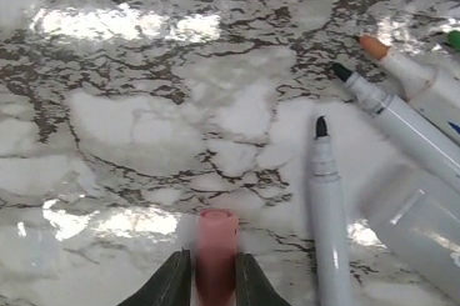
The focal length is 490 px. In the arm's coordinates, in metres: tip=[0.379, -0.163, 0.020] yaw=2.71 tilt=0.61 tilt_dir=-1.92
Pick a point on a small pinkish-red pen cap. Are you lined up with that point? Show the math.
Small pinkish-red pen cap: at (218, 224)
Going straight down, the gripper lands at: (212, 266)
Gap right in the picture: about 0.002 m
Gap up in the picture: about 0.014 m
Picture right, in the arm's axes = (cos(yaw), sin(yaw)) = (cos(2.71), sin(2.71)) = (-0.908, 0.418)
Picture up, in the arm's axes = (-sin(yaw), cos(yaw)) = (-0.418, -0.908)
Move = gap right * picture right + gap up * picture up = 0.002 * (-0.908, 0.418) + 0.014 * (-0.418, -0.908) = (-0.008, -0.012) m
New position = tip + move = (0.379, -0.163) + (-0.008, -0.012) = (0.371, -0.175) m
Distance to move = sqrt((-0.008)^2 + (-0.012)^2) = 0.014 m
Lined up (within 0.02 m)? 0.014 < 0.02, so yes
